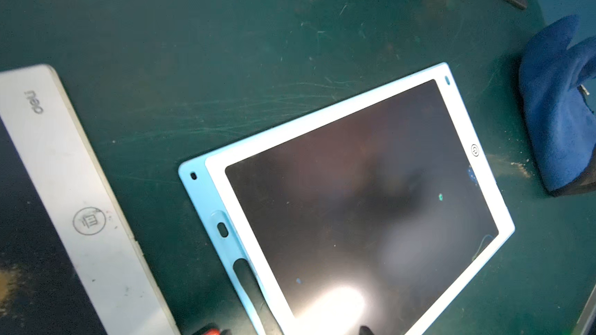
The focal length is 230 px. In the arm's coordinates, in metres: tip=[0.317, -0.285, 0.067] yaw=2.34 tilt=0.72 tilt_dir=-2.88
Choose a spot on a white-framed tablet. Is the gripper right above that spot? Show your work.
White-framed tablet: at (72, 332)
Spot straight below the gripper: (260, 299)
Offset right in the image ≈ -0.091 m
Offset up in the image ≈ -0.005 m
Image right, in the arm's axes = (cos(yaw), sin(yaw)) = (cos(2.34), sin(2.34)) = (-0.696, 0.718)
Image up, in the arm's axes = (-sin(yaw), cos(yaw)) = (-0.718, -0.696)
Move = offset right · image right + offset up · image up = -0.091 · (-0.696, 0.718) + (-0.005) · (-0.718, -0.696) = (0.067, -0.062) m
Goal = tip + move = (0.317, -0.285) + (0.067, -0.062) = (0.384, -0.347) m
Distance to move = √(0.067² + (-0.062)²) = 0.091 m
Lined up (within 0.02 m)? 0.091 ≥ 0.02, so no
